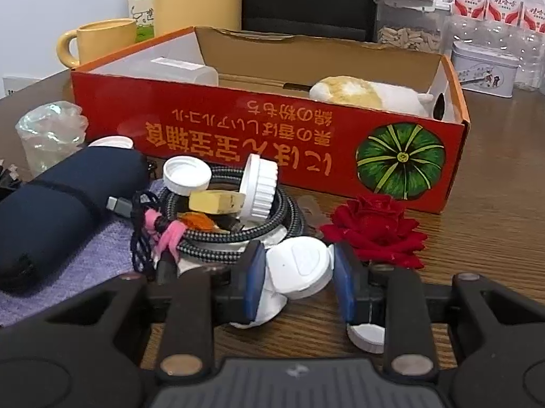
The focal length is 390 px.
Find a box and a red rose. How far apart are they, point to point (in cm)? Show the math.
Box: at (349, 151), depth ≈ 26.1 cm
Red rose: at (372, 223), depth ≈ 20.4 cm
Offset across the image ≈ 3.9 cm
Depth offset = 26.1 - 20.4 = 5.7 cm
Total distance = sqrt(offset across the image^2 + depth offset^2) = sqrt(3.9^2 + 5.7^2) = 6.9 cm
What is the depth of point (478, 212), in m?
0.271
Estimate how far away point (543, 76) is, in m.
0.601
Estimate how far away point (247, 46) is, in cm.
48.6
